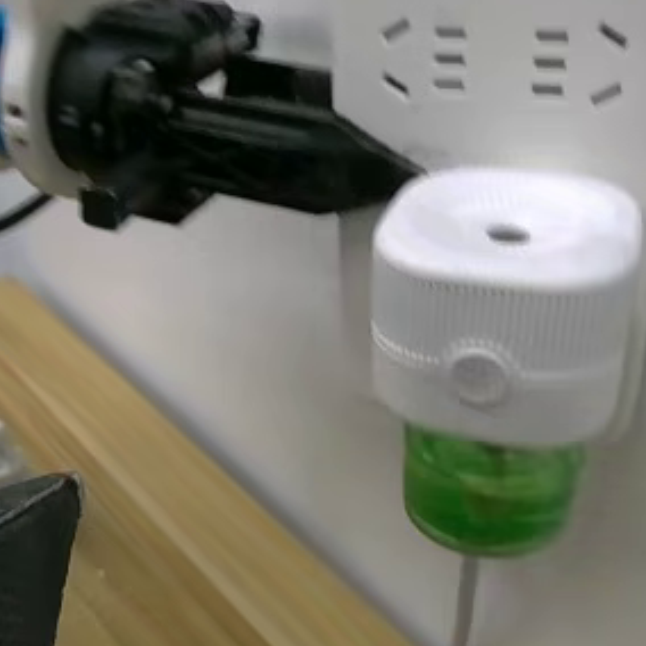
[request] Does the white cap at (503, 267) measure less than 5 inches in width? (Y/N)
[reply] Y
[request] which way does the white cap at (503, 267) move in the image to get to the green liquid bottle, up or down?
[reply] down
